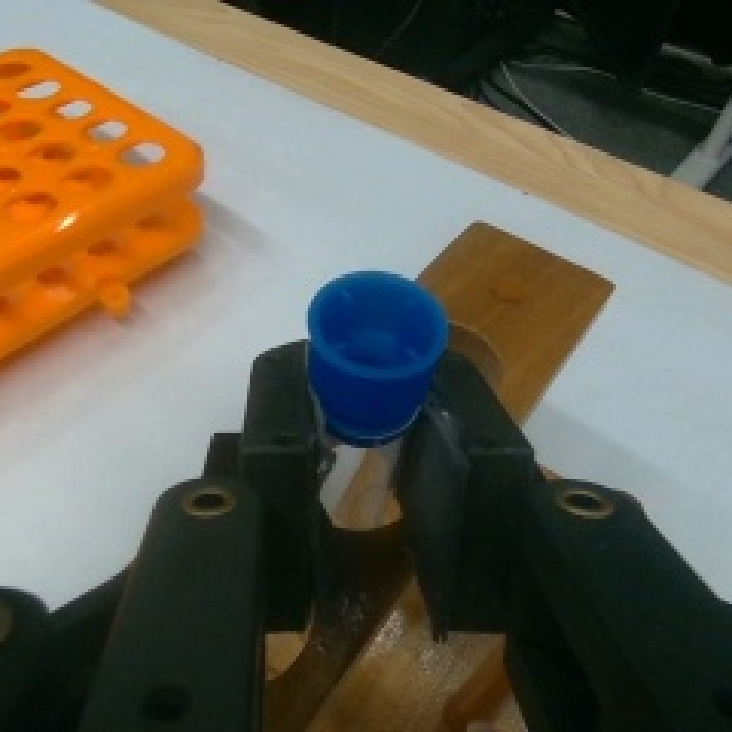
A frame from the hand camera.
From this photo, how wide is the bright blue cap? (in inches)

0.5 in.

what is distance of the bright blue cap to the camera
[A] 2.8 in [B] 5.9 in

[A]

